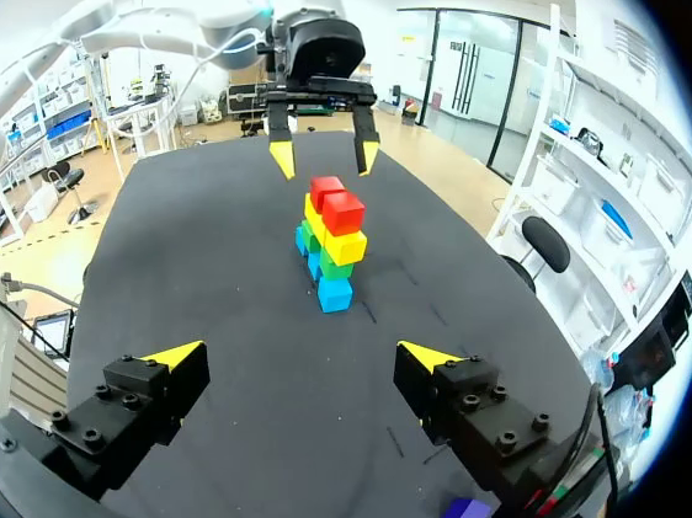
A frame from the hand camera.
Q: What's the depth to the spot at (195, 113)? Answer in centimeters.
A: Roughly 275.0 cm from the viewpoint.
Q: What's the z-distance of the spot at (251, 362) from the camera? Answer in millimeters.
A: It's about 233 mm away.
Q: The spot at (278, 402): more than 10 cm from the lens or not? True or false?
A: true
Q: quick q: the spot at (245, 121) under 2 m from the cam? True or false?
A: false
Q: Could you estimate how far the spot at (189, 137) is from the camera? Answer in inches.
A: The spot at (189, 137) sits about 97.0 in away.
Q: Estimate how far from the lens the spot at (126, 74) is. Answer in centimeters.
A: Estimated at 182.3 cm.
